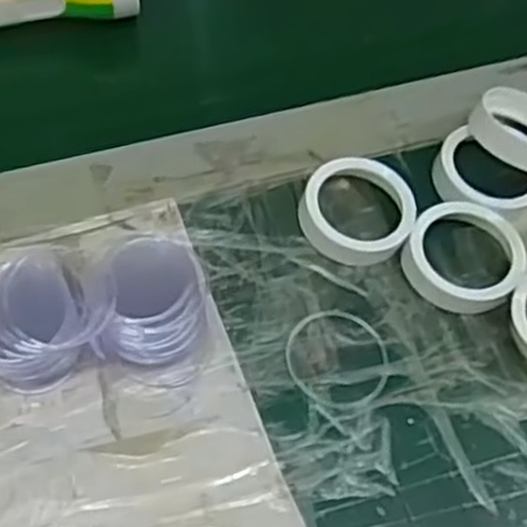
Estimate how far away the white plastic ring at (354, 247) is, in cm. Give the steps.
Edges: (297, 211), (416, 211)
Actual size ≈ 5.8 cm
Apparent size = 416 − 297 = 119 px
Focal length ≈ 770 px
Distance = focal length × actual size / apparent size = 770 × 5.8 / 119 = 37.5 cm
